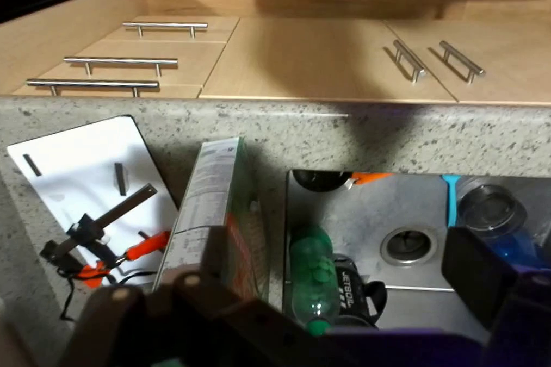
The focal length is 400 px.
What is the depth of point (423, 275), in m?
0.879
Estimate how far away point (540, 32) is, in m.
1.045
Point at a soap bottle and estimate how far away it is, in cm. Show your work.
Position in the image: (313, 272)
Opposite edges: (291, 282), (336, 279)
Apparent size = √((336 − 291)² + (282 − 279)²) = 45 px
Real size ≈ 8.0 cm
Depth = focal length × real size ÷ apparent size = 400 × 8.0 ÷ 45 = 71.1 cm
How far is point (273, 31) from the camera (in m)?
1.058
